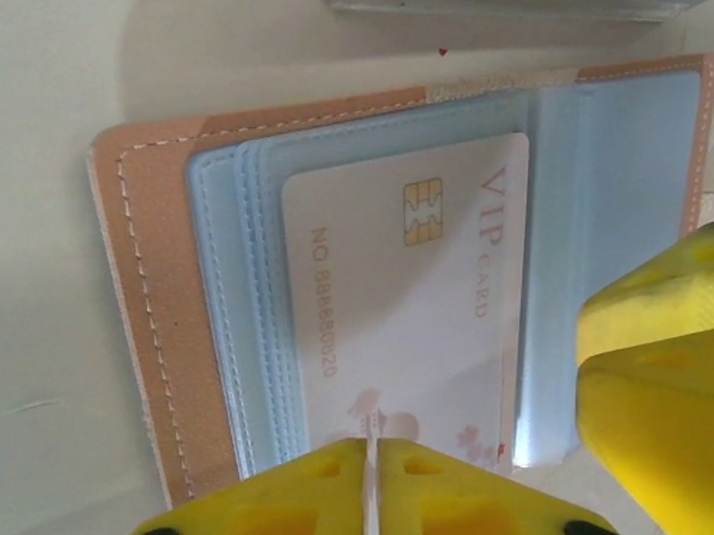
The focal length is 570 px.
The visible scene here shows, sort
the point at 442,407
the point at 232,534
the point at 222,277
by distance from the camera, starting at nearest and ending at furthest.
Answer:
1. the point at 232,534
2. the point at 222,277
3. the point at 442,407

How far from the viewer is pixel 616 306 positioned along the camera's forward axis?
0.103 meters

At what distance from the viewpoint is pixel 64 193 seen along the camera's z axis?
7.7cm

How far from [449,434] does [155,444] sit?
6.1 cm

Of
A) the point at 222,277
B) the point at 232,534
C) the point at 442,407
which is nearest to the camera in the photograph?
the point at 232,534

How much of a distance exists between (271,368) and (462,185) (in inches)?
1.82

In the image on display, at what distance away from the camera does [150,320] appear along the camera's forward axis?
86mm

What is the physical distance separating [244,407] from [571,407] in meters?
0.093

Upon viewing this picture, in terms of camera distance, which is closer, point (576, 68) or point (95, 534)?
point (95, 534)

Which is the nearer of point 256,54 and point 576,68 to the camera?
point 256,54

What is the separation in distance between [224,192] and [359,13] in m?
0.039

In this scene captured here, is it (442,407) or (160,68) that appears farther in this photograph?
(442,407)

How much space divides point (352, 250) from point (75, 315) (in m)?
0.043

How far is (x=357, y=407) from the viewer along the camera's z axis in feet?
0.346

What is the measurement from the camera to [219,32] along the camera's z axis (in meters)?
0.083

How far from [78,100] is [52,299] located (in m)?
0.028

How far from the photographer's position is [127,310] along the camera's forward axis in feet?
0.274

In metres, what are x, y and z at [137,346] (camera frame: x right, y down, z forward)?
(-0.033, 0.012, 0.086)

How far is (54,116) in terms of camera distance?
0.074 m

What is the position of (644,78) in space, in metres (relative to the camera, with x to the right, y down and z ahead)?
(0.067, -0.044, 0.130)

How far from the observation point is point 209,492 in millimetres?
100

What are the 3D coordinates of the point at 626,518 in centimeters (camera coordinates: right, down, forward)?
(10.4, 9.7, 21.8)

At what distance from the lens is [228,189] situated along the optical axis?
8.2 centimetres
